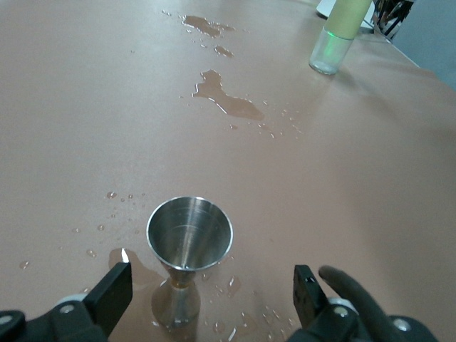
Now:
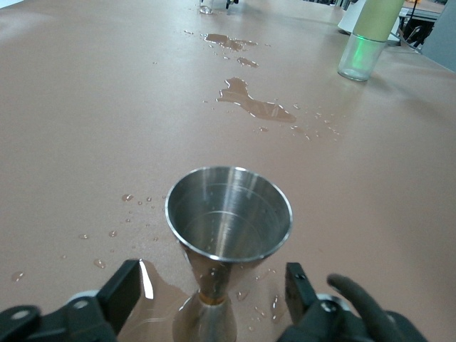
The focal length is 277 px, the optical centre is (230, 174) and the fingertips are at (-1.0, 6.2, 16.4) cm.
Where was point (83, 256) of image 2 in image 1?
[76, 247]
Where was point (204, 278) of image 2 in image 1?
[174, 273]
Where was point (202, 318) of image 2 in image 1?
[173, 296]
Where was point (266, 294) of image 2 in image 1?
[225, 276]
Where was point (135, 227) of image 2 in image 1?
[119, 222]
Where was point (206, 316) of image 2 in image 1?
[176, 296]
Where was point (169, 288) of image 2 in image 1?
[148, 272]
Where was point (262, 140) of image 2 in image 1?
[231, 138]
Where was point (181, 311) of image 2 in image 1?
[158, 289]
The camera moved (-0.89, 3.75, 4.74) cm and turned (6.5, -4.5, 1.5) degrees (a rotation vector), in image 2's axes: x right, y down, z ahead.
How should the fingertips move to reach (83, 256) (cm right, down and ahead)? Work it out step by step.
Match in image 1: (76, 247)
Lens distortion: small
Corrected for the turn = (76, 247) rotated by (-6.5, 4.5, -1.5) degrees = (101, 282)
Shift in y = 282 − 256 = 26 px
Pixels from centre = 282 − 174 = 108 px
Depth = (focal length × move down − pixels from centre × move ahead) ÷ shift = (277 × 3.75 − 108 × 4.74) ÷ 26 = (1038.75 − 511.92) ÷ 26 = 526.83 ÷ 26 = 20.3 cm
Right of the camera ≈ -10.9 cm
Down from the camera ≈ 6.1 cm
From the fingertips = (right, down, depth) − fingertips = (-10.9, 6.1, 20.3) − (-1.0, 6.2, 16.4) = (-9.9, -0.1, 3.9) cm
If I closed now, would that point be between the fingertips? no
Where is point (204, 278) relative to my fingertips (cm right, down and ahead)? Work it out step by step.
Match in image 1: (174, 273)
Lens distortion: small
Corrected for the turn = (174, 273) rotated by (-6.5, 4.5, -1.5) degrees = (197, 310)
Shift in y = 310 − 278 = 32 px
Pixels from centre = 310 − 174 = 136 px
Depth = (focal length × move down − pixels from centre × move ahead) ÷ shift = (277 × 3.75 − 136 × 4.74) ÷ 32 = (1038.75 − 644.64) ÷ 32 = 394.11 ÷ 32 = 12.3 cm
Right of the camera = (x − centre x) × depth ÷ focal length = (204 − 230) × 12.3 ÷ 277 = -1.2 cm
Down from the camera = (y − centre y) × depth ÷ focal length = (278 − 174) × 12.3 ÷ 277 = 4.6 cm
From the fingertips = (right, down, depth) − fingertips = (-1.2, 4.6, 12.3) − (-1.0, 6.2, 16.4) = (-0.2, -1.6, -4.1) cm
If I closed now, would that point be between the fingertips? no
